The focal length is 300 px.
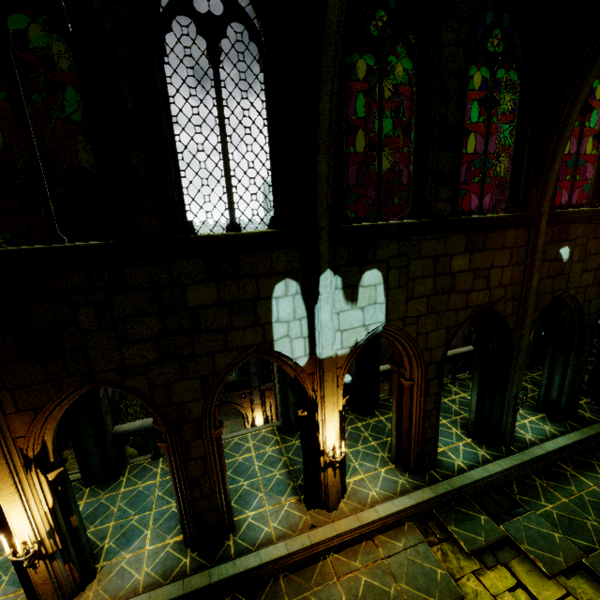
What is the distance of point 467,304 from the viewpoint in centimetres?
763

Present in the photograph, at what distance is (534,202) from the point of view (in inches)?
295

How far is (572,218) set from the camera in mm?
8047

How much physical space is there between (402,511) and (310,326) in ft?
17.5

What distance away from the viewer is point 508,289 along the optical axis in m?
7.96

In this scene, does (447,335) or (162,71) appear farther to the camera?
(447,335)

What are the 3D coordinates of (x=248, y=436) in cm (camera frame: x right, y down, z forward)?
(-179, 478, 1052)

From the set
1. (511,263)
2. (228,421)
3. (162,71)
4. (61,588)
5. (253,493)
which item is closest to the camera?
(162,71)

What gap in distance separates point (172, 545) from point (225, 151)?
8.76 metres

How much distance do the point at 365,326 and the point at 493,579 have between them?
599 cm

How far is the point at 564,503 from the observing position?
307 inches

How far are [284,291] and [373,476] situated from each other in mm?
6320

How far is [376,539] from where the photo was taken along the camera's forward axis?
7.12 m

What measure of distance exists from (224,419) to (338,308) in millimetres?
22177

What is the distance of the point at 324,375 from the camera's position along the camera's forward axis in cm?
661

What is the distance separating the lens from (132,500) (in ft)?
27.2

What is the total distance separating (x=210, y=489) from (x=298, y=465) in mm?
3339

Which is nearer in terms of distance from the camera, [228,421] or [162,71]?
[162,71]

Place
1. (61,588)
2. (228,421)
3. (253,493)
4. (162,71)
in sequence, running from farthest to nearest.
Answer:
(228,421) > (253,493) > (61,588) > (162,71)

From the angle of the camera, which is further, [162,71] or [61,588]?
[61,588]

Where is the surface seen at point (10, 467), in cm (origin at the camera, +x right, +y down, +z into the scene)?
(-494, 286, 512)

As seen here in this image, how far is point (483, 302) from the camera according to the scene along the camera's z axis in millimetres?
7785

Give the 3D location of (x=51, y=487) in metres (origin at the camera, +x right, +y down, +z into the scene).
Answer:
(-4.65, 3.51, 5.61)
